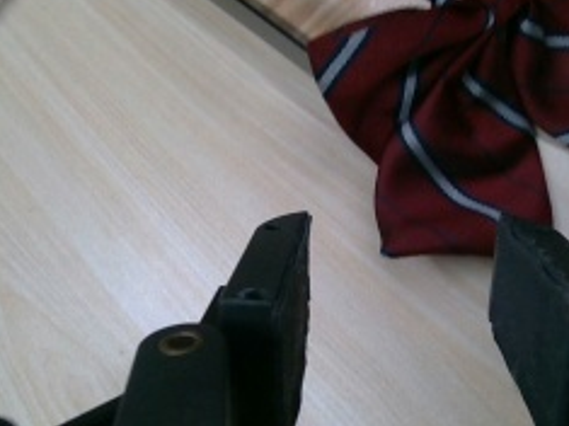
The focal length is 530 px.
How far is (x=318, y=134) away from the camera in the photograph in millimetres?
211

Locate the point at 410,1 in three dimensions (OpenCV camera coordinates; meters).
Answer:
(0.049, -0.082, 0.199)

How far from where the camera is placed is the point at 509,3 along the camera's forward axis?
0.157 meters

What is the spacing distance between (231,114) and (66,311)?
107 mm

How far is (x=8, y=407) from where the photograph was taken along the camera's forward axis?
0.228 m

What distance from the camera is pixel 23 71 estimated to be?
273 mm

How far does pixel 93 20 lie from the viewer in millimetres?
267

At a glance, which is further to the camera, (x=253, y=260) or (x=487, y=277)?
(x=487, y=277)

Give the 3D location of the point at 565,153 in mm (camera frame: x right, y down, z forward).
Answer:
(100, -21, 177)

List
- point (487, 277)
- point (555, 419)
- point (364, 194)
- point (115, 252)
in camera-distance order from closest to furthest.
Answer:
point (555, 419) < point (487, 277) < point (364, 194) < point (115, 252)

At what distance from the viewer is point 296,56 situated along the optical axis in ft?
0.733

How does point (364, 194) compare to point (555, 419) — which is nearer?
point (555, 419)

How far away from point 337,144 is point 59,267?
0.429 feet

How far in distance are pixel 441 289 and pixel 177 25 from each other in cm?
16.8

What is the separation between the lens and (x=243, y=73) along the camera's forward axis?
231 millimetres

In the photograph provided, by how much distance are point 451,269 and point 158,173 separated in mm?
129

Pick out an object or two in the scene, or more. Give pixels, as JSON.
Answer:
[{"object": "striped tie", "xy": [516, 95]}]

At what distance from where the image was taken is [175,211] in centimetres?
22.5
